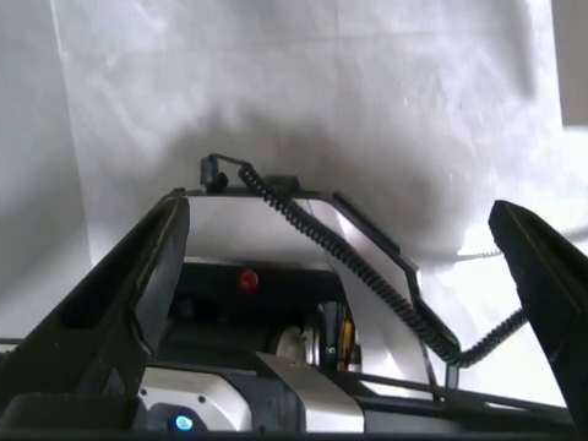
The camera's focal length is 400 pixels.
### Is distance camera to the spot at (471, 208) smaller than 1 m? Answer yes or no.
Yes.

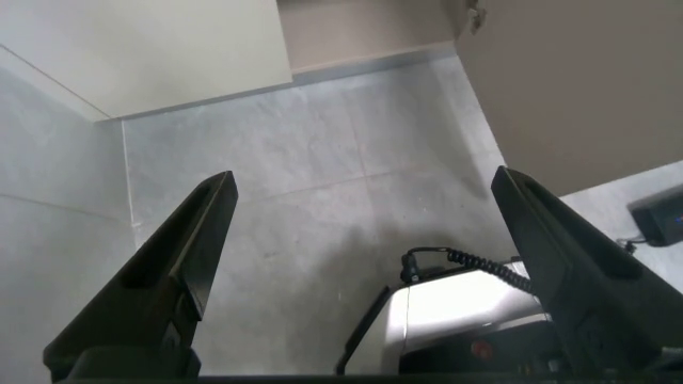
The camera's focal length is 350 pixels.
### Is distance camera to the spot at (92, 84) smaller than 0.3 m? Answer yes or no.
No.

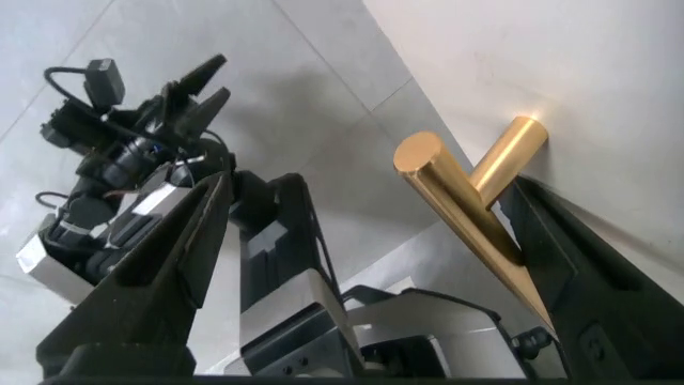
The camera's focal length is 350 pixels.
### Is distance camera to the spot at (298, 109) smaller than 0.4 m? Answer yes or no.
No.

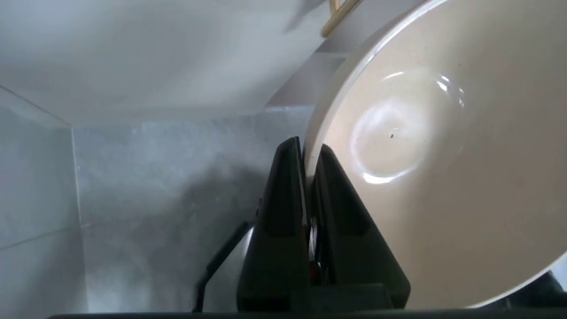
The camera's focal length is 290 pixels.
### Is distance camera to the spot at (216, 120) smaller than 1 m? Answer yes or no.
Yes.

